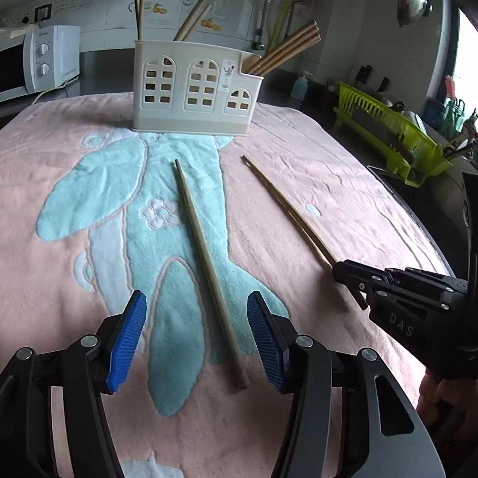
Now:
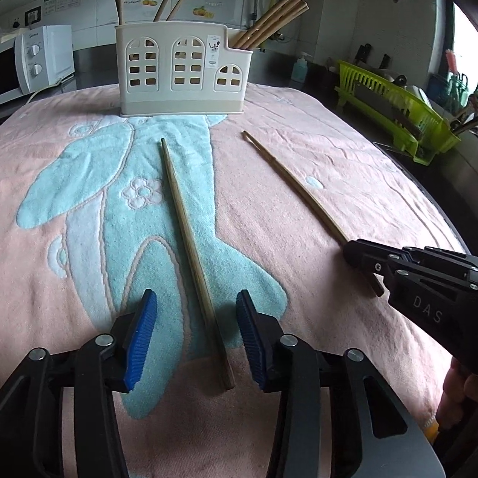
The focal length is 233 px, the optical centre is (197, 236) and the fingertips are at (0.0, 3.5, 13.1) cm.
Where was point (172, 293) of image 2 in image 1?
[194, 308]
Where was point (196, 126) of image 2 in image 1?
[206, 148]
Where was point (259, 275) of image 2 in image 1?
[265, 294]
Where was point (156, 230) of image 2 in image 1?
[176, 251]
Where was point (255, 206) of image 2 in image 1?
[262, 231]
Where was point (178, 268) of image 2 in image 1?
[198, 287]
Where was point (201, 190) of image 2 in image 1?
[215, 215]
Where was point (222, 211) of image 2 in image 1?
[233, 236]
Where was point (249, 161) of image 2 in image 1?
[256, 188]
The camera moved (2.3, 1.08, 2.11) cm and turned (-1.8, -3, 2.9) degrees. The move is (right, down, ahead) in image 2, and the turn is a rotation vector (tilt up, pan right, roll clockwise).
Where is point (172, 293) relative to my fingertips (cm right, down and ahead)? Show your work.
In image 1: (194, 308)
Lens distortion: small
Without the rotation = (194, 308) rotated by (1.8, 3, -2.9) degrees = (210, 300)
Parallax in x = 210 - 172 = 38 px
Pixels from centre = 210 - 197 = 13 px
Depth = (focal length * move right - pixels from centre * move ahead) / parallax = (233 * 2.3 - 13 * 2.11) / 38 = (535.9 - 27.43) / 38 = 508.47 / 38 = 13.4 cm
Right of the camera = (x - centre x) * depth / focal length = (172 - 197) * 13.4 / 233 = -1.4 cm
Down from the camera = (y - centre y) * depth / focal length = (293 - 236) * 13.4 / 233 = 3.3 cm
Offset = (right, down, depth) - fingertips = (-1.4, 3.3, 13.4) - (0.0, 3.5, 13.1) = (-1.4, -0.2, 0.3) cm
Between the fingers? yes
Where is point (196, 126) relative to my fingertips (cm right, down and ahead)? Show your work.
In image 1: (206, 148)
Lens distortion: small
Without the rotation = (206, 148) rotated by (1.8, 3, -2.9) degrees = (214, 139)
Parallax in x = 214 - 196 = 18 px
Pixels from centre = 214 - 197 = 17 px
Depth = (focal length * move right - pixels from centre * move ahead) / parallax = (233 * 2.3 - 17 * 2.11) / 18 = (535.9 - 35.87) / 18 = 500.03 / 18 = 27.8 cm
Right of the camera ≈ -0.1 cm
Down from the camera ≈ -14.4 cm
Offset = (right, down, depth) - fingertips = (-0.1, -14.4, 27.8) - (0.0, 3.5, 13.1) = (-0.1, -17.9, 14.7) cm
Between the fingers? no
